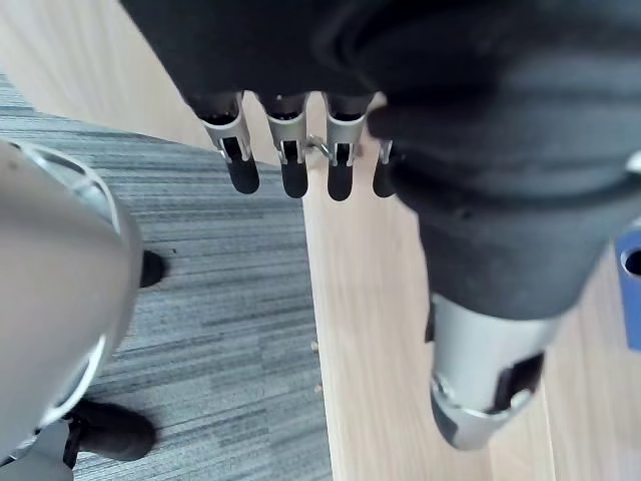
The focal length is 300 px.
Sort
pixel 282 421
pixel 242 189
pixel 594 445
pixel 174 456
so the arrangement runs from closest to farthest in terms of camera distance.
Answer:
pixel 242 189, pixel 594 445, pixel 174 456, pixel 282 421

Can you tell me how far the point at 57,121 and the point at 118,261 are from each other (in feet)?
1.704

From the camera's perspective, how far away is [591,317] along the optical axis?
22.1 centimetres

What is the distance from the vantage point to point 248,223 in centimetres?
59.4

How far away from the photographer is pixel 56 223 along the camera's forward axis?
128 mm

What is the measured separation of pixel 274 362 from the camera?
1.903 ft

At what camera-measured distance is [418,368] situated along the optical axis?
61.8cm

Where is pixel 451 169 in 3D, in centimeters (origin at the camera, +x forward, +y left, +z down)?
(4.4, -1.8, -1.2)

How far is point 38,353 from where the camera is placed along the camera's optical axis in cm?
12.0

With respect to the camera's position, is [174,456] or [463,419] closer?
[463,419]

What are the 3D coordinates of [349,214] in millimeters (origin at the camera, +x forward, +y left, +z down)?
(600, -39, -67)

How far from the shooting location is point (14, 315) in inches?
4.33

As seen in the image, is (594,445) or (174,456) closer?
(594,445)

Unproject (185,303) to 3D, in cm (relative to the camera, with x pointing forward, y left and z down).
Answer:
(53.5, 25.3, 9.6)

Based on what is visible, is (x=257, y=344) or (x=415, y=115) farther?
(x=257, y=344)

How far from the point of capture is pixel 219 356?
21.42 inches

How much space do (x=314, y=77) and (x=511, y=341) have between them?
6.1 cm

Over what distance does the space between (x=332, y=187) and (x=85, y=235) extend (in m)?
0.123

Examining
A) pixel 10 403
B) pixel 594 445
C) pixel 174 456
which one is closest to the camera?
pixel 10 403

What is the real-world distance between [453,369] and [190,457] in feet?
1.998

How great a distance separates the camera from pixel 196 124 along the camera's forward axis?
1.474 feet

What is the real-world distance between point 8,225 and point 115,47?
0.970 feet

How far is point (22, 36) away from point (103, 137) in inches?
9.40
